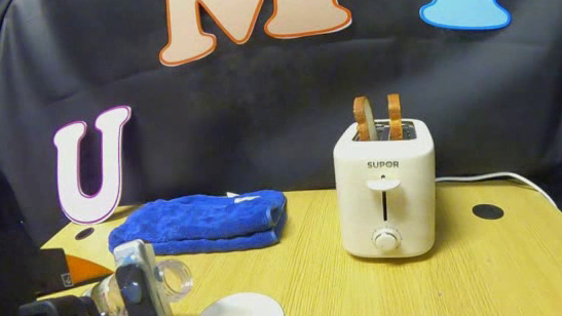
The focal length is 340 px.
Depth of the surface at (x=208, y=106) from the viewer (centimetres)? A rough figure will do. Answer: 69 centimetres, roughly.
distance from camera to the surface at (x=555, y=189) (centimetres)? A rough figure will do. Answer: Around 50 centimetres.
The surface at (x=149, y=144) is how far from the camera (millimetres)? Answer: Its depth is about 761 millimetres.
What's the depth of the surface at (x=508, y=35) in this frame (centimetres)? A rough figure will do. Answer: 46 centimetres.
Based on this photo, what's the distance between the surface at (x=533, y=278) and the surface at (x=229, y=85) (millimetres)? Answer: Roughly 643 millimetres.
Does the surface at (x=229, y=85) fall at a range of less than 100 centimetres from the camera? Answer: yes
